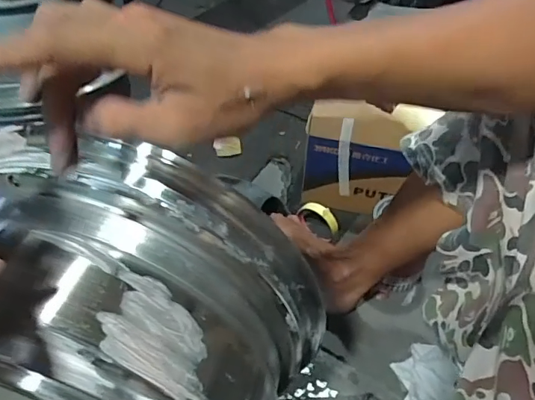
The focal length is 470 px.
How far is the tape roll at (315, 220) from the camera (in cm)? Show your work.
Opposite edges: (304, 203), (336, 237)
Physical size ~ 8.5 cm
Size in pixels = sqrt((336 - 304)**2 + (237 - 203)**2) = 47 px
Distance from the camera = focal length * physical size / size in pixels = 470 * 8.5 / 47 = 85.0 cm
